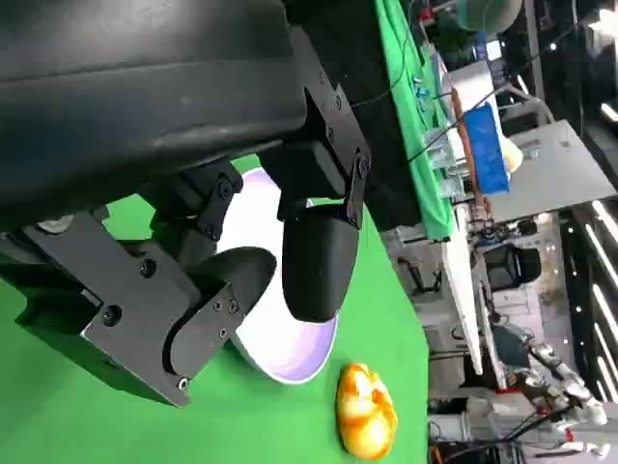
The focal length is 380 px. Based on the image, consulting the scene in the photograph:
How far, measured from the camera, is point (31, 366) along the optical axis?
169 mm

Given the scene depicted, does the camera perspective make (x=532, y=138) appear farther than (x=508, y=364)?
No

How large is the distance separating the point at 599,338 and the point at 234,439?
499.0cm

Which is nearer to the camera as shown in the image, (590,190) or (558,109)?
(590,190)

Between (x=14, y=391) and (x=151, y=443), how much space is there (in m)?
0.081

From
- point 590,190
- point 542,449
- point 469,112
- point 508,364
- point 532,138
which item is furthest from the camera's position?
point 508,364

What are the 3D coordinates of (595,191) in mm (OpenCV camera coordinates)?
(921, -137, 1233)

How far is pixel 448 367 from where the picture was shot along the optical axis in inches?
128.02

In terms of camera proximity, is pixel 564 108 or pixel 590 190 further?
pixel 564 108

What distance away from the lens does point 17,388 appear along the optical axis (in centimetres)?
16.3

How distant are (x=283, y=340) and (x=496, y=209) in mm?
1221

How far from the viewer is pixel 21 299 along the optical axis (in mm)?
173

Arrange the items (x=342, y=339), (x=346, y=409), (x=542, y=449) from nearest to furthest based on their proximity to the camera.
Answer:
(x=346, y=409) < (x=342, y=339) < (x=542, y=449)

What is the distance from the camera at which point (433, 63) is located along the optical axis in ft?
4.970

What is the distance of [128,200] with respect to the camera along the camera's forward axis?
9.41 inches

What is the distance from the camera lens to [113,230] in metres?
0.223

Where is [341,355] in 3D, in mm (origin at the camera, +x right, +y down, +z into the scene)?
(33, 149, 463)

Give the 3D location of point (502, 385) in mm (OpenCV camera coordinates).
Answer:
(1190, 962, 2383)

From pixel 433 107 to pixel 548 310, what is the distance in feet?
13.290

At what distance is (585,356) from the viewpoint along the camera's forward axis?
13.495ft

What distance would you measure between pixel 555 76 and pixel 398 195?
4.503m

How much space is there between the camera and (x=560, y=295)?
4.185 m

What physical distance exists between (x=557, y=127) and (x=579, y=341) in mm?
3673
